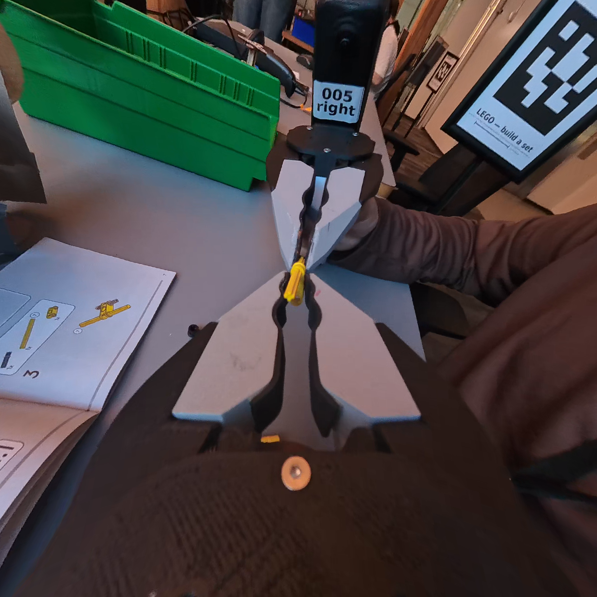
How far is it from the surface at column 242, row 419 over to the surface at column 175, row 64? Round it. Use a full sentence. The surface at column 242, row 419 and the surface at column 175, row 64 sit about 0.55 meters from each other.
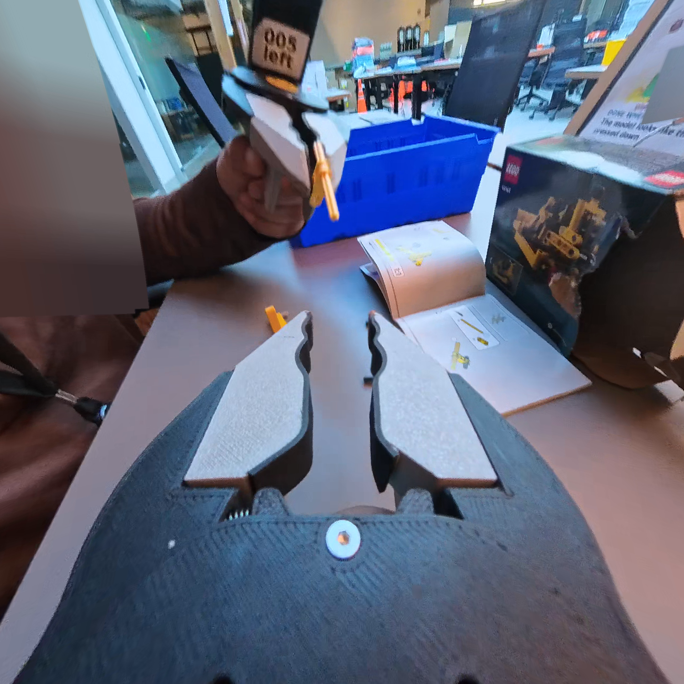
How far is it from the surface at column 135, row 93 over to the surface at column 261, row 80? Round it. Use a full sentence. The surface at column 135, row 93 and the surface at column 261, row 80 sit about 5.47 meters from each other.
